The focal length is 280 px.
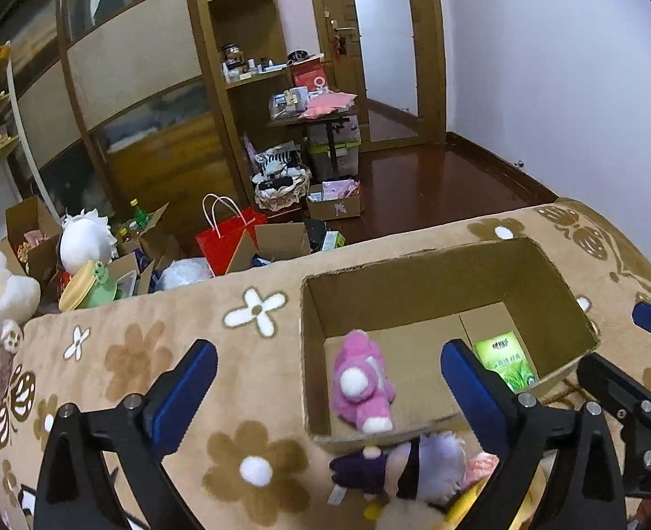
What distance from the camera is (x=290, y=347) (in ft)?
1.052

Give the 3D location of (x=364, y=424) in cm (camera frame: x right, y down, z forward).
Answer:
(2.7, 11.1, 16.9)

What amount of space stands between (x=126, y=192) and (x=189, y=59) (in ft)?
2.468

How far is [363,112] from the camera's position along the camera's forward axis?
1661 mm

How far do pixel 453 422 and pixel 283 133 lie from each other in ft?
4.770

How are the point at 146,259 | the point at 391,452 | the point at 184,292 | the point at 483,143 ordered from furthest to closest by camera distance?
1. the point at 483,143
2. the point at 146,259
3. the point at 184,292
4. the point at 391,452

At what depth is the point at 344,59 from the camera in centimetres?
138.2

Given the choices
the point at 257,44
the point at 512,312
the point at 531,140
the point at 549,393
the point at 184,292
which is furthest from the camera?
the point at 531,140

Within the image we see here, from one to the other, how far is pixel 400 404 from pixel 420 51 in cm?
207.8

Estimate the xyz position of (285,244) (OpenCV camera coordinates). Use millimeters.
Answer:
(-121, -63, 837)

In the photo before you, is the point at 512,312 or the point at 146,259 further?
the point at 146,259

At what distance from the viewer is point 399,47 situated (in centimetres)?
141.0

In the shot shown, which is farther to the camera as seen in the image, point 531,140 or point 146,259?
point 531,140

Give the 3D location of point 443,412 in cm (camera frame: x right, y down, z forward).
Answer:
(11.7, 14.7, 22.7)

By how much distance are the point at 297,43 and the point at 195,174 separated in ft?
3.280

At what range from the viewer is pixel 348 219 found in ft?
4.186

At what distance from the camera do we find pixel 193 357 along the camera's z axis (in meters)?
0.090

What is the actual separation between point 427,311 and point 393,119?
1.907 meters

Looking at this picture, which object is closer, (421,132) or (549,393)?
(549,393)

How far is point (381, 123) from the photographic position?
5.867 feet

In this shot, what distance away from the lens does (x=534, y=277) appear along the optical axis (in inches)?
9.08

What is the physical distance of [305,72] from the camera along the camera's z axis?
1.284m

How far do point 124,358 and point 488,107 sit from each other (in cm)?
207.7
